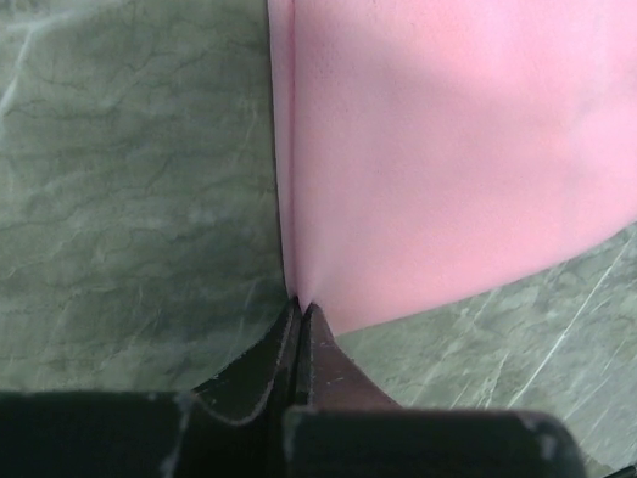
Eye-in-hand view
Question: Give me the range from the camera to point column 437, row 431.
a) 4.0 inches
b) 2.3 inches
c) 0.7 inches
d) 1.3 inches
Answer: d

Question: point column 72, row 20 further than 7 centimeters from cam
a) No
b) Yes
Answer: b

